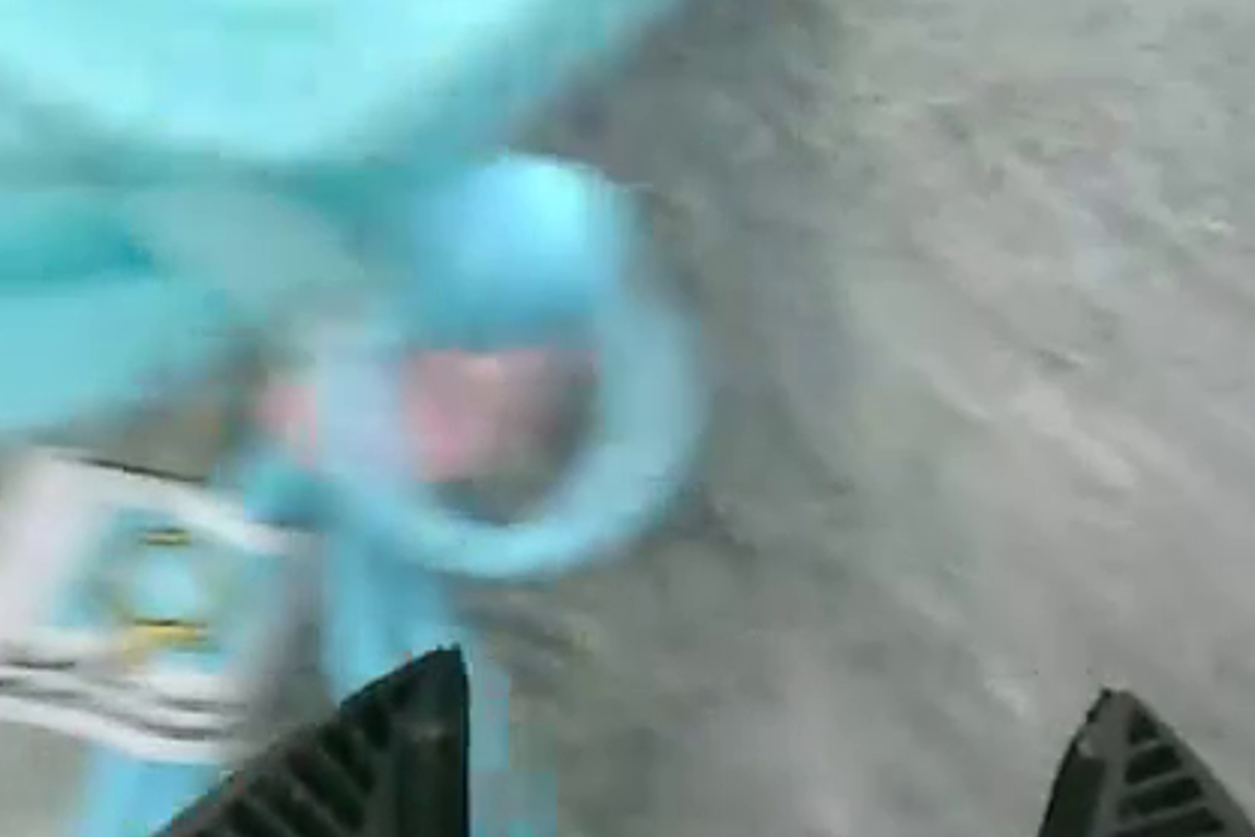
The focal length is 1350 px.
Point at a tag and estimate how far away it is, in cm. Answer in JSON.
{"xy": [124, 615], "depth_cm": 16.8}
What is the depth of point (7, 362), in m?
0.176
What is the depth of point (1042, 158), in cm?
21.8
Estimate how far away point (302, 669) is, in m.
0.169
